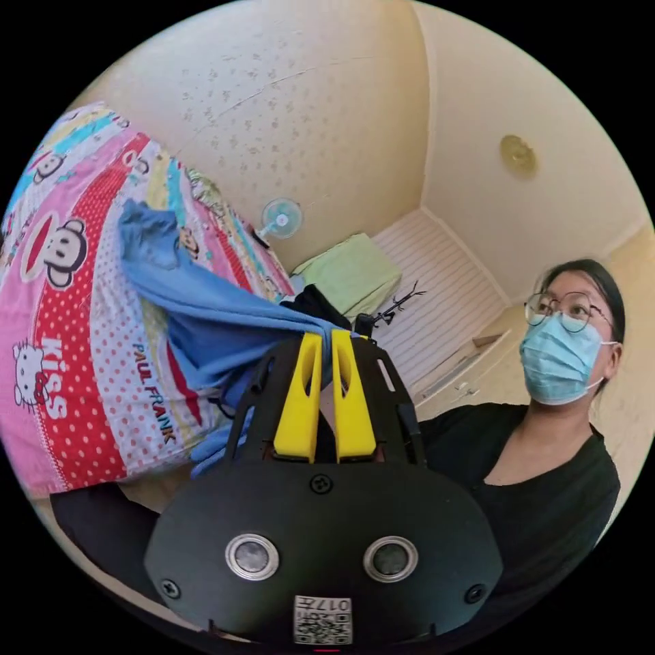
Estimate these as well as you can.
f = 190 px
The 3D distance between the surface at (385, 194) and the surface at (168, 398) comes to 2.73 metres.
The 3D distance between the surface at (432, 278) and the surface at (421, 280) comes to 0.17 metres.
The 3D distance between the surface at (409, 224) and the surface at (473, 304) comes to 1.55 metres.
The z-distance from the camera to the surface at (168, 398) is 0.23 metres.
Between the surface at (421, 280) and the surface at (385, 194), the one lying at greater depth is the surface at (421, 280).
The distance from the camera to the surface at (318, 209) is 1.77 metres.
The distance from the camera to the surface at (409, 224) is 2.56 metres.
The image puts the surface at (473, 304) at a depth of 2.27 metres.
